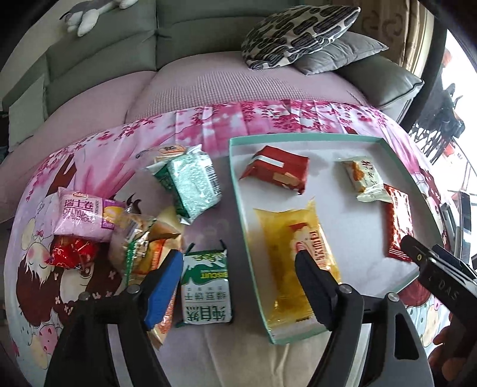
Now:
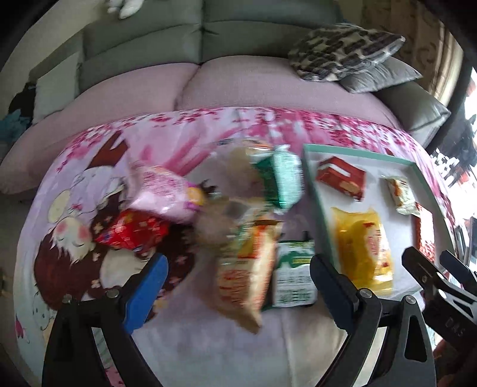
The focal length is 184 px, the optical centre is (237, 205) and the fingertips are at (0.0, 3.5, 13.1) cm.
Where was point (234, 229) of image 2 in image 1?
[125, 247]
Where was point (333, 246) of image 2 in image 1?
[252, 256]
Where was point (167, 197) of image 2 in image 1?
[85, 220]
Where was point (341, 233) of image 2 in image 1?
[268, 238]
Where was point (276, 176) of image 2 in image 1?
[176, 183]
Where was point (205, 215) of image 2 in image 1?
[114, 233]
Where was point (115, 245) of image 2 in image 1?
[60, 265]
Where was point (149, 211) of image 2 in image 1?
[72, 234]
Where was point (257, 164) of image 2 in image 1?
[156, 174]
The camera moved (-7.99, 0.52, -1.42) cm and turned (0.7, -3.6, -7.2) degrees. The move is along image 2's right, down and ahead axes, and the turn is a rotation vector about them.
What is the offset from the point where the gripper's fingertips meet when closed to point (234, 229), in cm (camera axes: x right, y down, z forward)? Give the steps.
In image 1: (125, 247)
Lens distortion: too large to triangulate
Depth ≈ 14.1 cm
Right of the camera = (x - centre x) * depth / focal length = (234 - 237) * 14.1 / 184 = -0.2 cm
Down from the camera = (y - centre y) * depth / focal length = (229 - 205) * 14.1 / 184 = 1.8 cm
From the fingertips = (right, down, depth) - fingertips = (-0.2, 1.8, 14.1) - (0.0, 3.5, 13.1) = (-0.2, -1.7, 1.0) cm
Between the fingers? maybe
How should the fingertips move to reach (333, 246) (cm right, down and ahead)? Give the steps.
In image 1: (252, 256)
Lens distortion: too large to triangulate
Depth ≈ 15.9 cm
Right of the camera ≈ 9.4 cm
Down from the camera ≈ 4.1 cm
From the fingertips = (right, down, depth) - fingertips = (9.4, 4.1, 15.9) - (0.0, 3.5, 13.1) = (9.4, 0.6, 2.8) cm
Between the fingers? no
